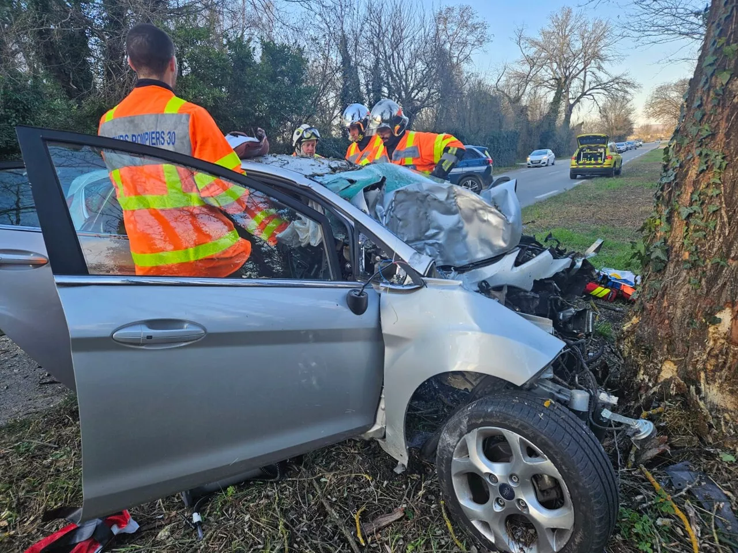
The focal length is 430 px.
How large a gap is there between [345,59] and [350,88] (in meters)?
1.06

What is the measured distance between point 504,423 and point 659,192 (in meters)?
1.73

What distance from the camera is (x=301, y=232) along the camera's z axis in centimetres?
202

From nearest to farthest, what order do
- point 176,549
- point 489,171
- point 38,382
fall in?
point 176,549 < point 38,382 < point 489,171

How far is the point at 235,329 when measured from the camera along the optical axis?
65.0 inches

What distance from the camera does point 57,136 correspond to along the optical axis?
153 cm

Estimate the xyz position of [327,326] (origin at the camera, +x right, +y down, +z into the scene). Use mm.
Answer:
(-176, 213, 1818)

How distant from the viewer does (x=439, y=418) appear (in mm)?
2480

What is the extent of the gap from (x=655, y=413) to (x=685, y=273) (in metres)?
0.75

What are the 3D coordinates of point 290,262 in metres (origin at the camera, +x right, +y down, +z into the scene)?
(-0.36, -0.07, 2.00)

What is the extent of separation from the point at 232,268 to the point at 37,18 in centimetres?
935

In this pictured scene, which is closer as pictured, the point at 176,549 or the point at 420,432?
the point at 176,549

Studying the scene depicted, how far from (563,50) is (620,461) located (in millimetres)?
46315

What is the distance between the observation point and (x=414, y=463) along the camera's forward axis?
88.9 inches

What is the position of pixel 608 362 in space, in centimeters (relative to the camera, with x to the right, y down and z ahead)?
(166, 59, 299)

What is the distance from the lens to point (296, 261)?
6.58ft

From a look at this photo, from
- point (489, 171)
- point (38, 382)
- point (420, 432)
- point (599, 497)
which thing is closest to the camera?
point (599, 497)

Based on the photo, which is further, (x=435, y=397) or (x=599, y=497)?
(x=435, y=397)

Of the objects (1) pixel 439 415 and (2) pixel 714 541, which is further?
(1) pixel 439 415

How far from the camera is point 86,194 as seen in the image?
1842mm

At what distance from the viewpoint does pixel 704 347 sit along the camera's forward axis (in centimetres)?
217

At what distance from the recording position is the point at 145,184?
71.2 inches

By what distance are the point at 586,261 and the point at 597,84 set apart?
158 ft
